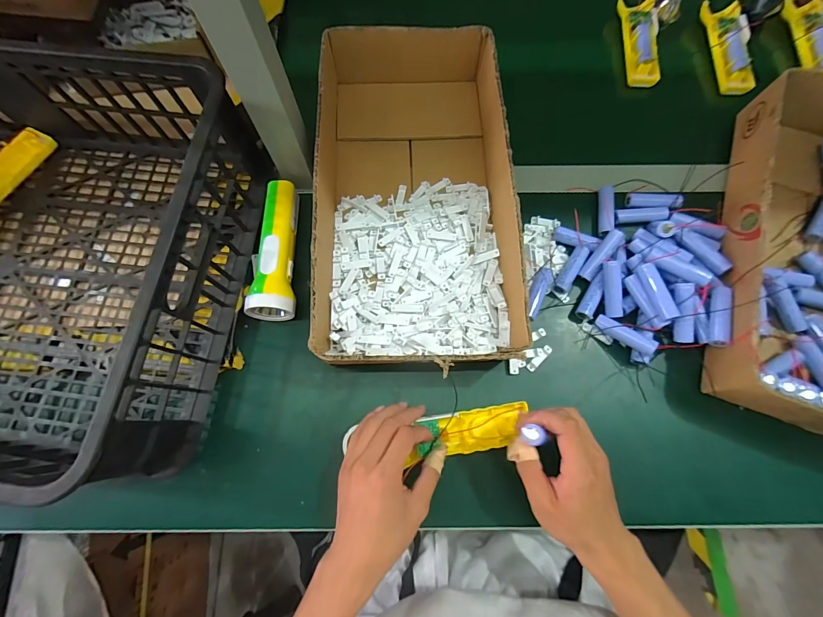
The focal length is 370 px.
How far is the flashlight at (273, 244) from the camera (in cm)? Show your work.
Endpoints: (272, 180), (269, 321)
Actual span ≈ 16.7 cm
Span in the image = √((272 − 269)² + (321 − 180)²) = 141 px
Distance = focal length × actual span / span in the image = 370 × 16.7 / 141 = 43.8 cm
